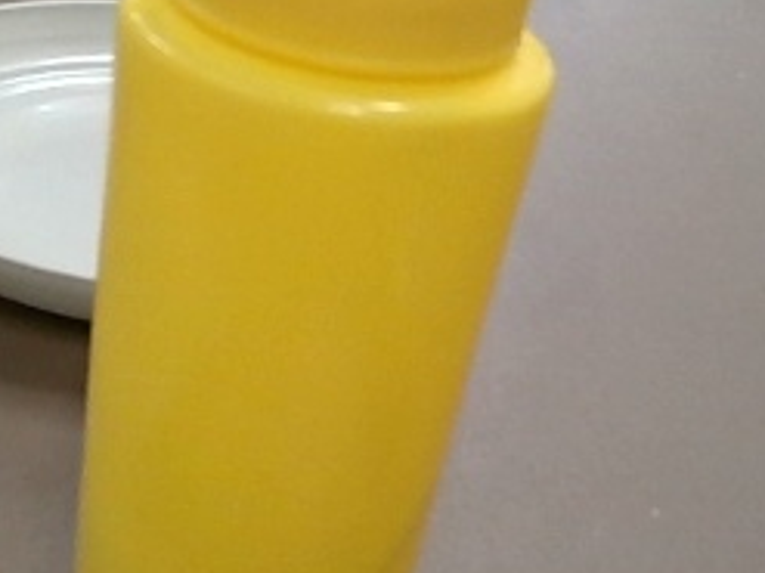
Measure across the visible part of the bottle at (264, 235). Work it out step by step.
True size ≈ 4.2 cm
Edges: (105, 223), (500, 255)
Size in the image = √((500 − 105)² + (255 − 223)²) = 396 px
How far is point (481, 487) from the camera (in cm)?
27.2
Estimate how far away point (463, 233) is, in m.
0.118
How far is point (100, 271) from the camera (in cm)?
13.6
